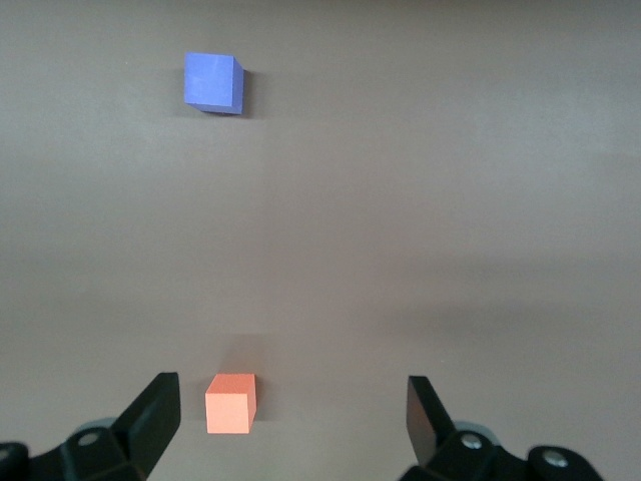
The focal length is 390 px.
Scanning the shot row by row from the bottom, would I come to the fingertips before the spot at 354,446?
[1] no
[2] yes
1
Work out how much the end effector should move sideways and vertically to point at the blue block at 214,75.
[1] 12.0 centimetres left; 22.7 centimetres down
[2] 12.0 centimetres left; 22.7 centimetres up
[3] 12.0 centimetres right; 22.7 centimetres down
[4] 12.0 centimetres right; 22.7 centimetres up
2
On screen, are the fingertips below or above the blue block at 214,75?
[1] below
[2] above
1
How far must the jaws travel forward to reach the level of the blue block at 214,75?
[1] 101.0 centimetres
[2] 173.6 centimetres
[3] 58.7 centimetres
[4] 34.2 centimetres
4
